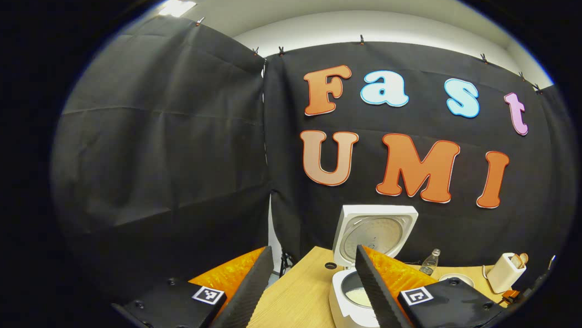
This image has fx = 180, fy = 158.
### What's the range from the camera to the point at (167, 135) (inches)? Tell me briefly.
About 21.7 inches from the camera.

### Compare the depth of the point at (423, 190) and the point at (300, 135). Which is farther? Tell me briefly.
the point at (300, 135)

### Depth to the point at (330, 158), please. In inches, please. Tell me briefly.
Close to 34.5 inches.

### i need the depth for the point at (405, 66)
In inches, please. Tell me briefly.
24.8 inches from the camera.

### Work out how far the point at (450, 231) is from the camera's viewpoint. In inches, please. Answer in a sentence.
Its depth is about 20.4 inches.

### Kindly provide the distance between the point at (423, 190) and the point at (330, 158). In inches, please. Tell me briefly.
roughly 19.3 inches

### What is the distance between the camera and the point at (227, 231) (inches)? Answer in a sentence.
The camera is 30.5 inches from the point at (227, 231).

